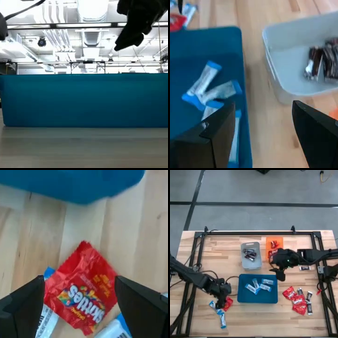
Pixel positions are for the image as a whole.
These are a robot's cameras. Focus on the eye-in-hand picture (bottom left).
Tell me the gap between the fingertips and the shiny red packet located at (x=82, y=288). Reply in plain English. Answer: My estimate: 3.9 cm.
